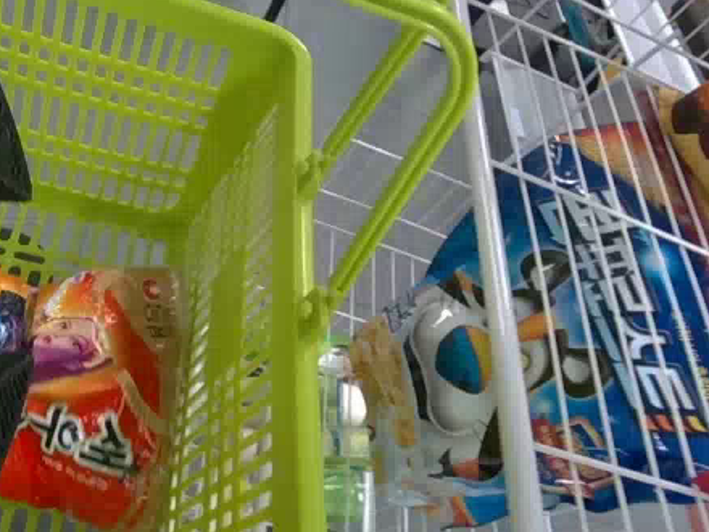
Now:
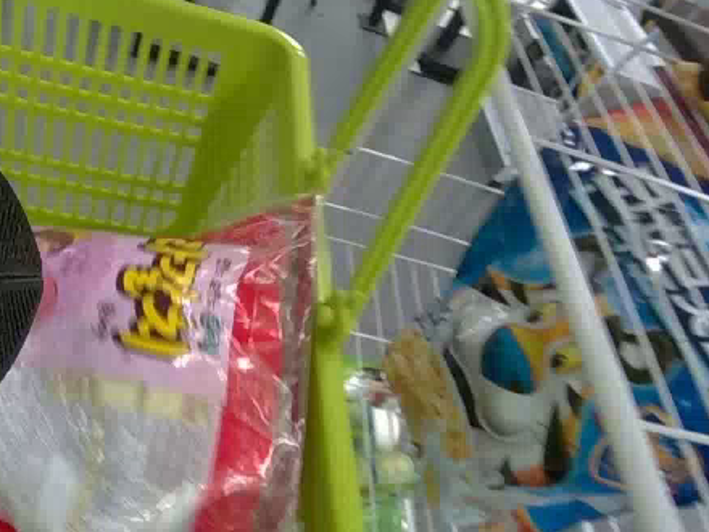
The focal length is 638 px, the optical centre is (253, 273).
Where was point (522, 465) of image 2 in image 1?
[461, 458]
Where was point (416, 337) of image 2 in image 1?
[382, 327]
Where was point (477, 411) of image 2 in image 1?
[427, 404]
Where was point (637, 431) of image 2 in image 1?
[527, 452]
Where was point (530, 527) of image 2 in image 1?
[465, 514]
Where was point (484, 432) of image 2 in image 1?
[430, 424]
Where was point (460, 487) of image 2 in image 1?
[404, 471]
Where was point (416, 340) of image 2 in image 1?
[381, 330]
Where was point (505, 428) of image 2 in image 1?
[450, 422]
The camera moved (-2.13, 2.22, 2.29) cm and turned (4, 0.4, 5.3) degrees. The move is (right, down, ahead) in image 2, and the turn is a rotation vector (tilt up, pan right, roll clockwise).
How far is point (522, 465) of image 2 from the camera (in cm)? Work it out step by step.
Match in image 1: (461, 458)
Lens distortion: small
Without the rotation = (461, 458) rotated by (-4, -0.4, -5.3) degrees = (479, 486)
Parallax in x = 479 - 522 = -43 px
Pixels from centre = 479 - 253 = 226 px
Depth = (focal length · move right - pixels from centre · move ahead) / parallax = (638 · (-2.13) - 226 · 2.29) / (-43) = (-1358.94 - 517.54) / (-43) = -1876.48 / (-43) = 43.6 cm
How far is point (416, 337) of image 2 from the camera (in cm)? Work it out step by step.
Match in image 1: (382, 327)
Lens distortion: small
Without the rotation = (382, 327) rotated by (-4, -0.4, -5.3) degrees = (385, 360)
Parallax in x = 385 - 416 = -31 px
Pixels from centre = 385 - 253 = 132 px
Depth = (focal length · move right - pixels from centre · move ahead) / parallax = (638 · (-2.13) - 132 · 2.29) / (-31) = (-1358.94 - 302.28) / (-31) = -1661.22 / (-31) = 53.6 cm
